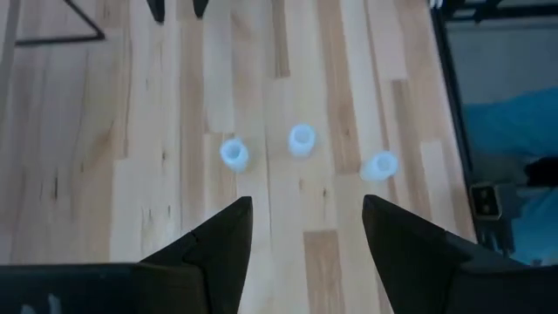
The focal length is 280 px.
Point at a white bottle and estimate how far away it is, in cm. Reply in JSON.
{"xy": [235, 156], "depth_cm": 35.2}
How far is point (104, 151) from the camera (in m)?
0.408
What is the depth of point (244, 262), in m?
0.092
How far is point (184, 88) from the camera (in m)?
0.428
